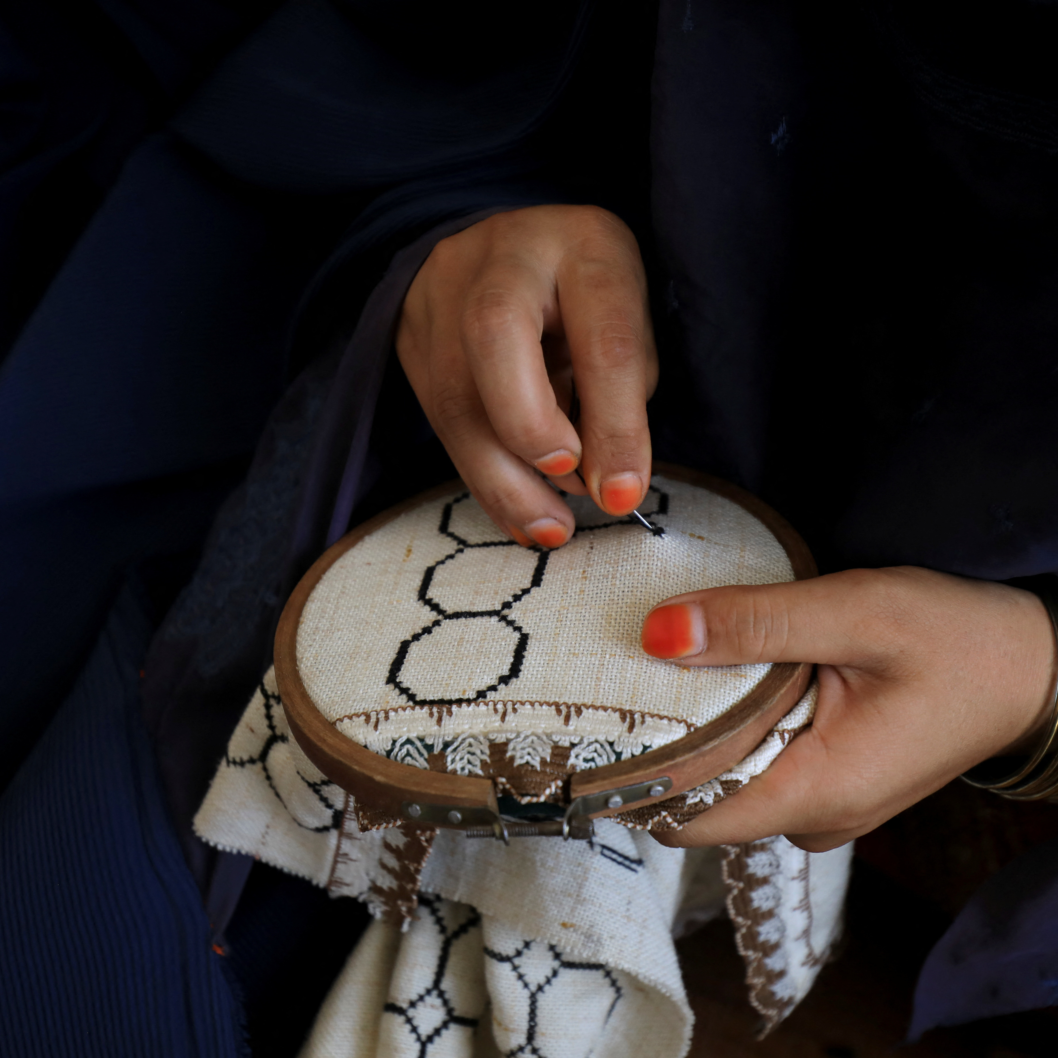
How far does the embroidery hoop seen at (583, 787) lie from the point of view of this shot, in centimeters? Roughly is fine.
33

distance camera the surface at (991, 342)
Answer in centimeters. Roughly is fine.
38

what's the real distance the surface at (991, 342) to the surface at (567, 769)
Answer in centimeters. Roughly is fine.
20

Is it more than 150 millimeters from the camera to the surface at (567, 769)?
yes

